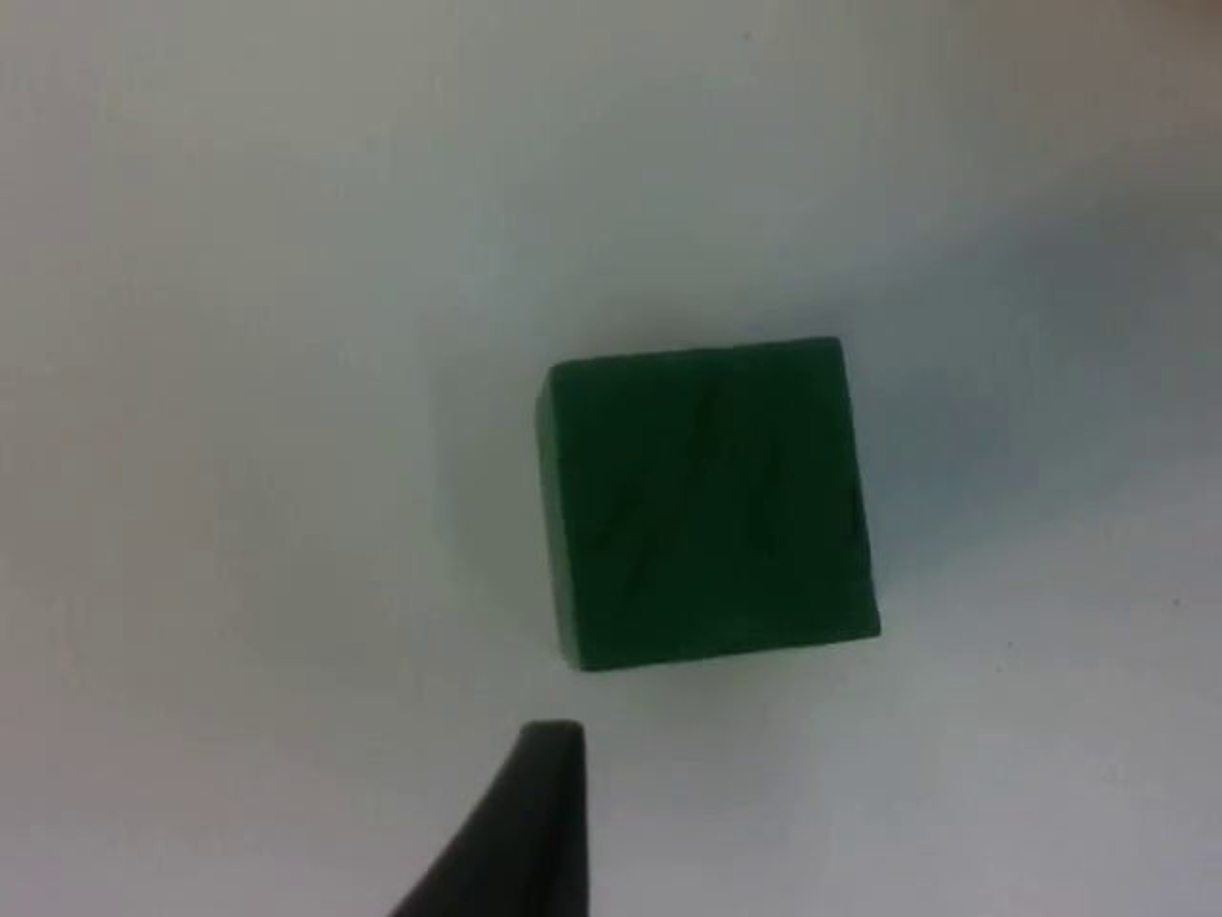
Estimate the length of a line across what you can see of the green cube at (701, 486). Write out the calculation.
Actual span ~ 4.9 cm
Opposite edges: (685, 353), (722, 654)
Apparent span = sqrt((722 - 685)**2 + (654 - 353)**2) = 303 px
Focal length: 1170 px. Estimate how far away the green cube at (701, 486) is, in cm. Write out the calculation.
Depth = focal length * actual span / apparent span = 1170 * 4.9 / 303 = 18.9 cm
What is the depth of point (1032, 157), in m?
0.25
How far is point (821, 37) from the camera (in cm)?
25.3
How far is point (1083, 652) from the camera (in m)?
0.24
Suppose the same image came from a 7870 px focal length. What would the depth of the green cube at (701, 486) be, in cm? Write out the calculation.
Depth = focal length * actual span / apparent span = 7870 * 4.9 / 303 = 127.3 cm
